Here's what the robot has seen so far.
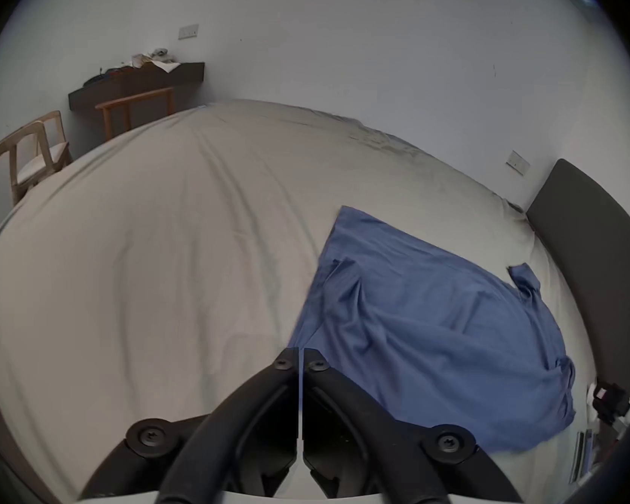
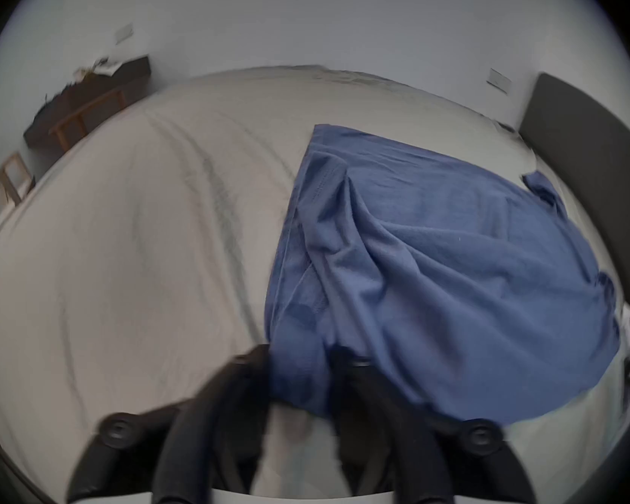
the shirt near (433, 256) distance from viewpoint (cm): 17.2
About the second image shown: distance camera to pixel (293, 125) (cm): 28.8
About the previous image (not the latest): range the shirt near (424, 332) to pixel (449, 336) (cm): 4.5
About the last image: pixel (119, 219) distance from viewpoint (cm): 15.3
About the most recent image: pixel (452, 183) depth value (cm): 23.2
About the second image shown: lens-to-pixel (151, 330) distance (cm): 10.2
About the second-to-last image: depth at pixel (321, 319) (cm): 22.1
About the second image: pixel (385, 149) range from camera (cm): 26.0
